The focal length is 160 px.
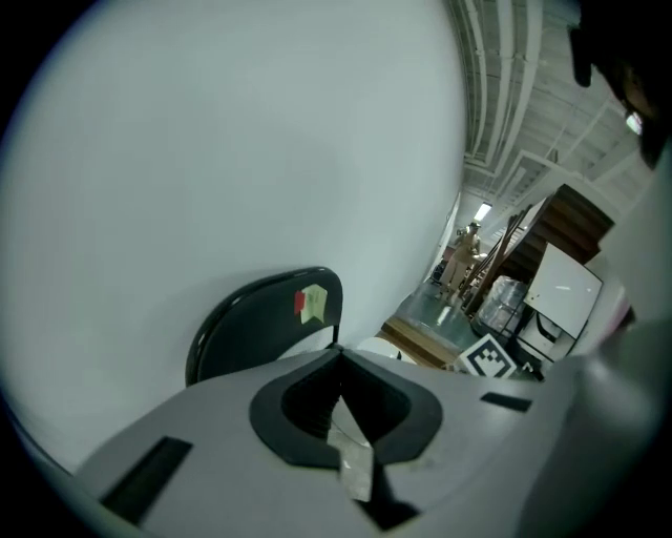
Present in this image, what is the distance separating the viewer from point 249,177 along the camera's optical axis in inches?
7.43

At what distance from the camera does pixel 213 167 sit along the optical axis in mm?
146

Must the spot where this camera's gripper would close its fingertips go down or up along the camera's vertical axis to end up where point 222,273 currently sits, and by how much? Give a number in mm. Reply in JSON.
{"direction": "up", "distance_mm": 49}

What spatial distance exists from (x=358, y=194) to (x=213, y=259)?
1.194ft

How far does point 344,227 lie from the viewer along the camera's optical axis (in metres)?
0.42

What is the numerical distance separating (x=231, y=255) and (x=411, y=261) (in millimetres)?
1380

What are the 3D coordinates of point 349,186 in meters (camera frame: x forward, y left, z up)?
(0.357, -0.028, 0.205)

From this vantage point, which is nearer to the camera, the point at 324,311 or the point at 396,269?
the point at 324,311

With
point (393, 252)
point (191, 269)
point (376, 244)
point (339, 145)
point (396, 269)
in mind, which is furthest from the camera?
point (396, 269)

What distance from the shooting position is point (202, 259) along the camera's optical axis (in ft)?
0.62

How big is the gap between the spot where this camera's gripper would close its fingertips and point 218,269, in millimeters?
229

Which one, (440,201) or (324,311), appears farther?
(440,201)

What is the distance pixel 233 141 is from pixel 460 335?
275.7cm

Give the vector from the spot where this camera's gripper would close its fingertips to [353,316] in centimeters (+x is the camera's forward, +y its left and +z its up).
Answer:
(70.0, -7.4, -18.7)

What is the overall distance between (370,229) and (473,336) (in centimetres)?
268.8

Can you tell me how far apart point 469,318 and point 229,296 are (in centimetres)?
380.5

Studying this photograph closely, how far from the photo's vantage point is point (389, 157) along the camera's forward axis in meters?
0.42

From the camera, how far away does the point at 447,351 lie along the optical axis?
1.54 meters

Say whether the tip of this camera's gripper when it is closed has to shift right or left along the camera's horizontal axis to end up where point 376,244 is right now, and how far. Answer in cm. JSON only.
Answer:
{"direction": "right", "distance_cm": 14.8}

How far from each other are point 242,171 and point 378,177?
385 millimetres

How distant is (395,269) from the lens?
102.4 centimetres

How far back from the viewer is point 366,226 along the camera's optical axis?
0.50 m

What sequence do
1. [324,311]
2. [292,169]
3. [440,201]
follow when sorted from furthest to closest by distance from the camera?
[440,201] > [324,311] > [292,169]

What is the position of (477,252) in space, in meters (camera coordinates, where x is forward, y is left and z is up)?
(2.676, -2.919, 0.385)

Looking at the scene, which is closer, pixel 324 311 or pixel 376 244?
pixel 324 311

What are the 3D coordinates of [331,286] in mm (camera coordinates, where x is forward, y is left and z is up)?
(406, 16, -40)

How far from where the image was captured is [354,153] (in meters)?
0.31
